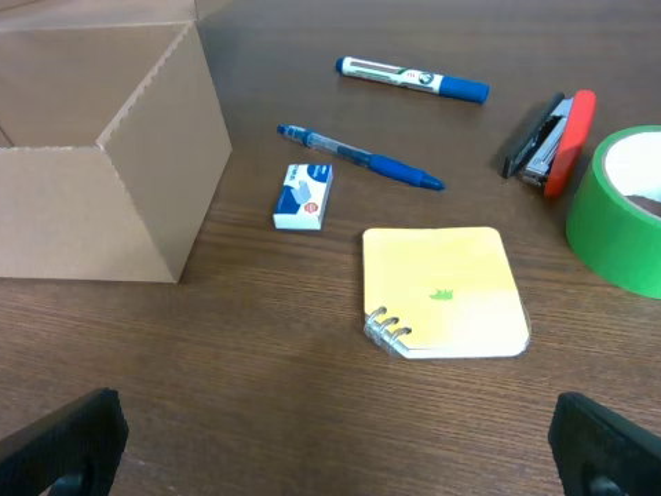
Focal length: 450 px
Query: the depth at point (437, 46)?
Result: 44.2 cm.
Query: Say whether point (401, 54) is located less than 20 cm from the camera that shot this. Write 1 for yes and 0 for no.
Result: 0
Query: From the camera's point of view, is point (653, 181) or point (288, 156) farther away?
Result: Point (288, 156).
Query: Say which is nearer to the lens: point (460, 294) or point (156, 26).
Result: Point (460, 294).
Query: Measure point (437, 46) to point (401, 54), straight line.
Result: 3.8 cm.
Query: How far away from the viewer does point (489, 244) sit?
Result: 25.9 cm.
